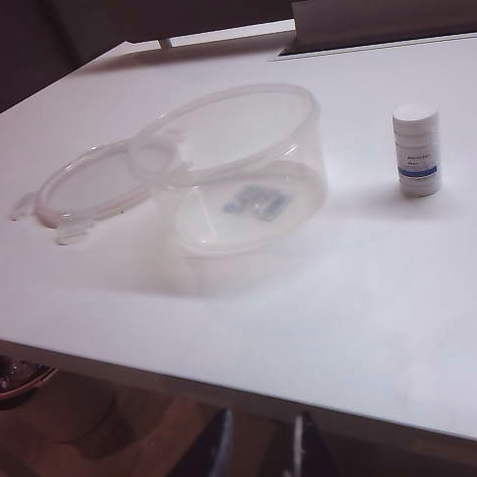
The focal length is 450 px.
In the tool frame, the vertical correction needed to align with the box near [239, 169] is 3.8 cm down.
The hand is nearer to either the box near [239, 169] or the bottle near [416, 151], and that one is the box.
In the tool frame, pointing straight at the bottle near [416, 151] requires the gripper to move down.
